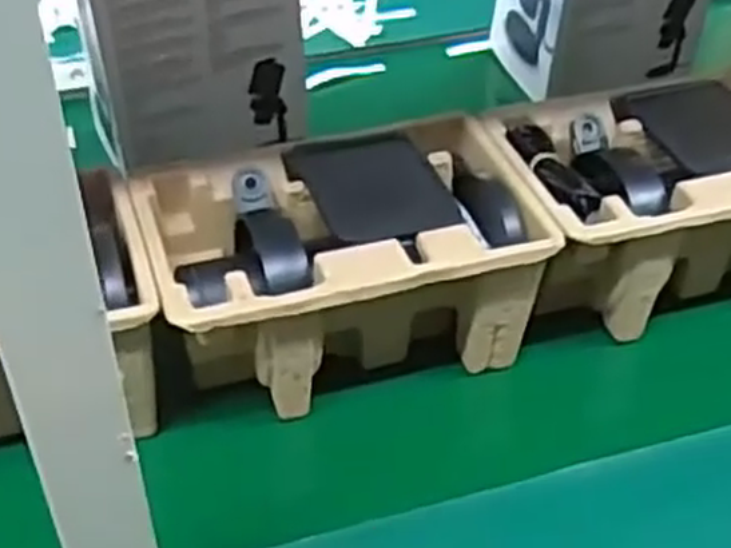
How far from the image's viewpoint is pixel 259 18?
0.720m

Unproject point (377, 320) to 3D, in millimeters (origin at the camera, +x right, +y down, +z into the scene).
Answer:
(7, 28, 617)

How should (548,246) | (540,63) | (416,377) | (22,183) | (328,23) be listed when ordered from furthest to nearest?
(328,23) → (540,63) → (416,377) → (548,246) → (22,183)

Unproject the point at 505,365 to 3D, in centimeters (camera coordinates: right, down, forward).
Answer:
(8.9, 5.8, 63.4)

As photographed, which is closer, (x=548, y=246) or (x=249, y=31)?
(x=548, y=246)

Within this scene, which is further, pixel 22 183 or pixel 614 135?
pixel 614 135

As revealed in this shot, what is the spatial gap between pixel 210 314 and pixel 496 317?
18.2 centimetres

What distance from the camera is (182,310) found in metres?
0.519

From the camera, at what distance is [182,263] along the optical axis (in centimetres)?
60.8

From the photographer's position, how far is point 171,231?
24.13 inches

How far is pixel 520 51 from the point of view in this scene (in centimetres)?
91.1

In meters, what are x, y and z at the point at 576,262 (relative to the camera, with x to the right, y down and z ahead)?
(0.128, -0.007, 0.614)

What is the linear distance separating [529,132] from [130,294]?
0.923 feet

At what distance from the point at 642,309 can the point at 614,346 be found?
0.040 m

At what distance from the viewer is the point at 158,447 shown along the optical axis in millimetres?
581

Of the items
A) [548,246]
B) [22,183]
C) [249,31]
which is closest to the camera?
[22,183]

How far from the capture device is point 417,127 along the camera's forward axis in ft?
2.217

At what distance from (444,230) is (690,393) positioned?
0.223m

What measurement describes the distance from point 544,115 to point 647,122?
6.6cm

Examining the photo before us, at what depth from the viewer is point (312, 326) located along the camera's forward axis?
559 millimetres

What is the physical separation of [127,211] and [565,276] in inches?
10.43

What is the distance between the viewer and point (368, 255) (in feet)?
1.824

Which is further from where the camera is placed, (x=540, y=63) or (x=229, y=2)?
(x=540, y=63)
